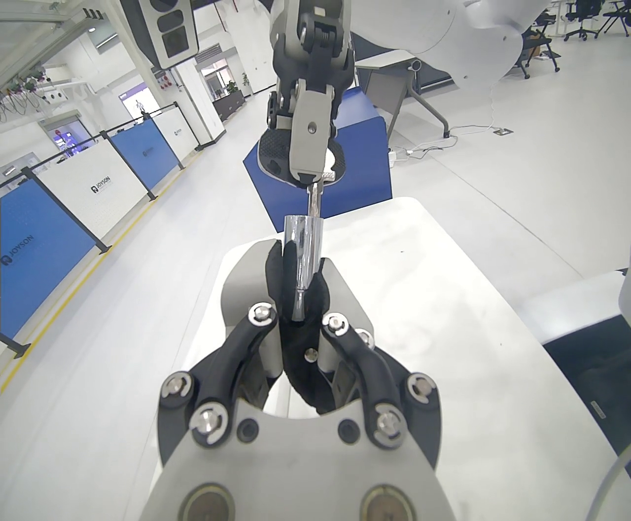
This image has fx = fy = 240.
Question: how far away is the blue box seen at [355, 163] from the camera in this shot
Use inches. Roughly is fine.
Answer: 26 inches

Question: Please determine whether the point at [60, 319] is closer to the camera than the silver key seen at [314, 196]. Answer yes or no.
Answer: No

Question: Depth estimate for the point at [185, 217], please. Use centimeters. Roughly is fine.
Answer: 279 centimeters

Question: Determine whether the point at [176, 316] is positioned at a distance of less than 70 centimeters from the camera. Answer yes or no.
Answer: No

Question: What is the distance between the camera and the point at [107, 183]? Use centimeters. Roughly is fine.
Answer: 310 centimeters

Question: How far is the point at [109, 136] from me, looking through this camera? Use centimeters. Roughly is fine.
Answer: 323 centimeters

